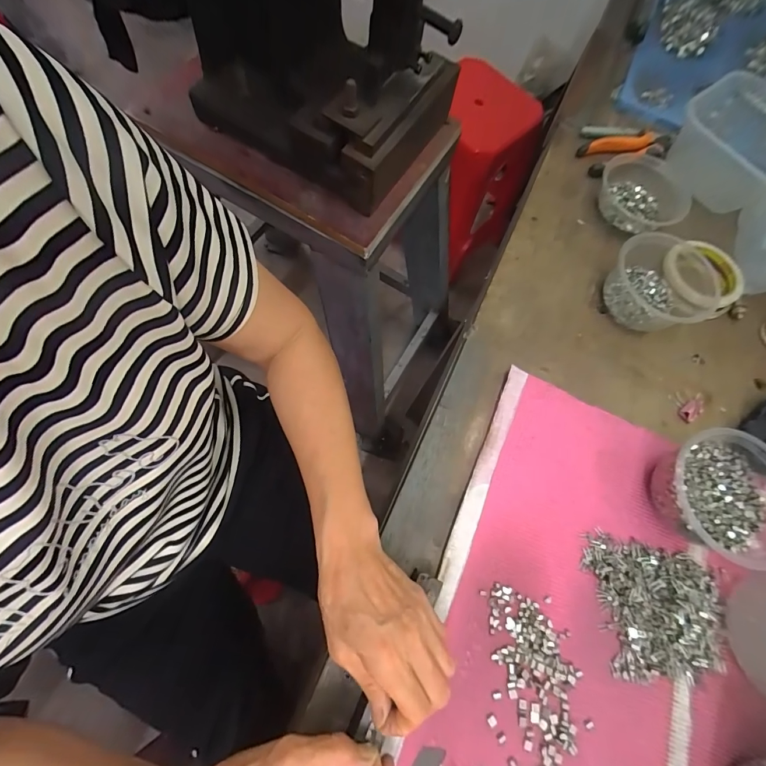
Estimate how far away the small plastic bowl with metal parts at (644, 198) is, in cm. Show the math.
Endpoints: (597, 199), (691, 199)
Actual span ≈ 12.6 cm
Span in the image = 691 - 597 = 94 px
Focal length ≈ 370 px
Depth = focal length * actual span / span in the image = 370 * 12.6 / 94 = 49.6 cm
